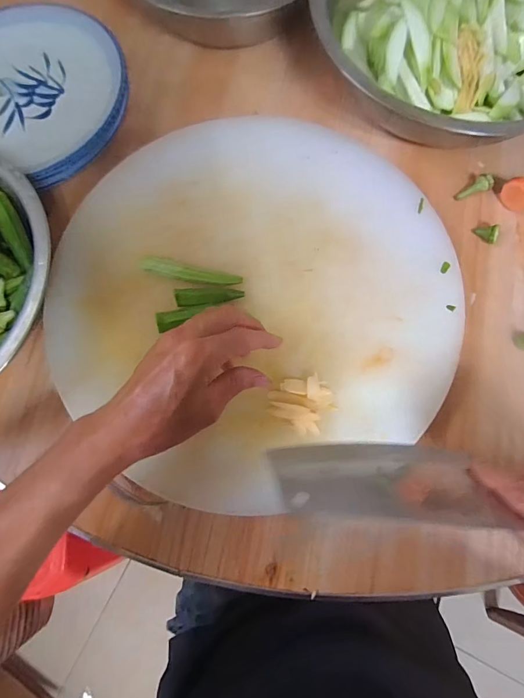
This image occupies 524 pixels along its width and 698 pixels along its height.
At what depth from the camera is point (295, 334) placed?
36.2 cm

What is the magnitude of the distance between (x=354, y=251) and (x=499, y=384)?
0.20 meters

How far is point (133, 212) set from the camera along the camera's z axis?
1.285 feet

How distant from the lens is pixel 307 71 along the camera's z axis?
1.520ft

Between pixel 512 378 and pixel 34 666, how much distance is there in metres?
1.24

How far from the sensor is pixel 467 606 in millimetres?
1009

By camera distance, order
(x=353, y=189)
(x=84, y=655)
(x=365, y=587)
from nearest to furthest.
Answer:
(x=365, y=587) < (x=353, y=189) < (x=84, y=655)

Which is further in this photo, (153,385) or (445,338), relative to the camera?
(445,338)

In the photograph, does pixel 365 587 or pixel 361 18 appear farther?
pixel 361 18

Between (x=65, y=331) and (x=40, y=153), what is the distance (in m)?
0.21

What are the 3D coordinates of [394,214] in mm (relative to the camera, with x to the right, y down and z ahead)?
(140, -142, 383)

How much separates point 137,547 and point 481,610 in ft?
3.58

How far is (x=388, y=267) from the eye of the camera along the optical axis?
374mm

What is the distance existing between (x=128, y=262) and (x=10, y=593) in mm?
292

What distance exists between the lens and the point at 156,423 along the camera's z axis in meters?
0.25

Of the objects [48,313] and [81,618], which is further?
[81,618]

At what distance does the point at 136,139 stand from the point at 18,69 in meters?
0.16

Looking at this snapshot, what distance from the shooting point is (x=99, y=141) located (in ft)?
1.36

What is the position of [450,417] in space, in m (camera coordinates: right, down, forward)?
(0.190, 0.069, 0.367)

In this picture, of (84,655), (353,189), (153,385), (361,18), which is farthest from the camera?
(84,655)

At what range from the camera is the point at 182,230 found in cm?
39.3

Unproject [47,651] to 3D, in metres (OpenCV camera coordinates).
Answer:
(-0.547, 0.773, 0.930)

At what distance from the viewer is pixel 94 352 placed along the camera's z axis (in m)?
0.36
